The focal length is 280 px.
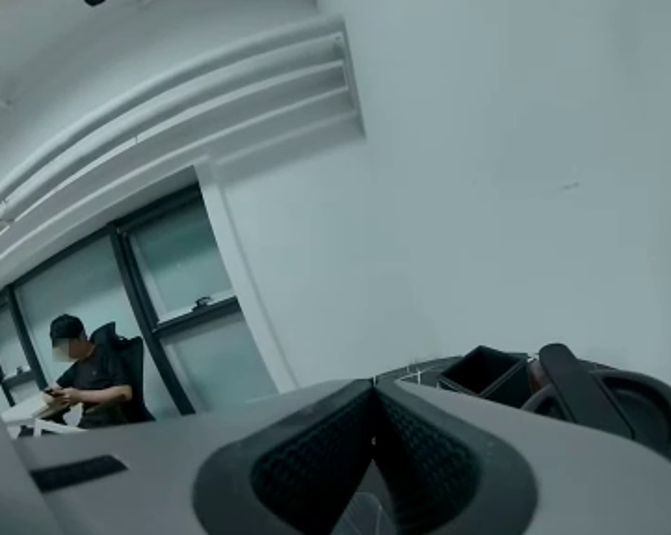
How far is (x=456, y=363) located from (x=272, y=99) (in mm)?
1680

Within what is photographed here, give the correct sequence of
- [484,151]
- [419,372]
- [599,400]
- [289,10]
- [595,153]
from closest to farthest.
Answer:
[599,400]
[595,153]
[484,151]
[419,372]
[289,10]

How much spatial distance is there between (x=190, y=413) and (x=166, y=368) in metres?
0.41

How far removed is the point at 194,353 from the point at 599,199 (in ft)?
7.80

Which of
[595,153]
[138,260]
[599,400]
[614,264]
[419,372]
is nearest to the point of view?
[599,400]

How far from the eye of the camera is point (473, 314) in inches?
34.30

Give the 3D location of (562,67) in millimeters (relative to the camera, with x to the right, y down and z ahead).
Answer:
(288, -260, 239)

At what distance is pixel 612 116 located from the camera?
0.20 meters

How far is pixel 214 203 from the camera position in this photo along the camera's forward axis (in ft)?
5.16

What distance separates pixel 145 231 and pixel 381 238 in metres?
1.71

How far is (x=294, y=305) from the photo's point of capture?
165.3cm

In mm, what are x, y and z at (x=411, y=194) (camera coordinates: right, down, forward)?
(301, -294, 1064)

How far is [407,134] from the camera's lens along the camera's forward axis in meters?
0.87

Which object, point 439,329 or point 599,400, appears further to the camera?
point 439,329

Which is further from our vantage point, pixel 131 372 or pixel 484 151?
pixel 131 372

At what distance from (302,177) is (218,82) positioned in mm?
669

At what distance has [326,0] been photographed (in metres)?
1.13

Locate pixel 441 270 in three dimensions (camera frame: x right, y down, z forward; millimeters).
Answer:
(407, 14, 1031)

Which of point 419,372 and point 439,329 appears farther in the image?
point 439,329

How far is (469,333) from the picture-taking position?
96.6 centimetres

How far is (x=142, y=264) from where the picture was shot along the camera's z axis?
194.9 centimetres

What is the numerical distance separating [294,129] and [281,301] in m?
1.01

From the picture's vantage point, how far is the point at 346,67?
1.28 m
